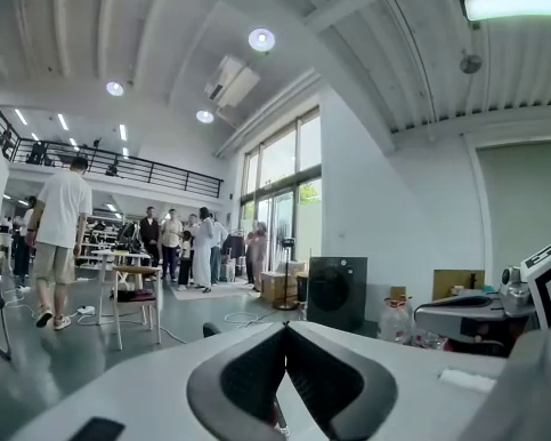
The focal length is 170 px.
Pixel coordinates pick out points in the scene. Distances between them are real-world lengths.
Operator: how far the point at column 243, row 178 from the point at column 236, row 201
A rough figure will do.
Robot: Close to 0.9m.
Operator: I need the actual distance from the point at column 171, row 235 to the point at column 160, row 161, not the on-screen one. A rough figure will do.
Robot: I'd say 2.9m.
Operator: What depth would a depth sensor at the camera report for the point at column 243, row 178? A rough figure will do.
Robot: The point at column 243, row 178 sits about 5.9m away.
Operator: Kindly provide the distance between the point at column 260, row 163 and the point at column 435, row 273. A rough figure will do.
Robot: 5.0m or so.
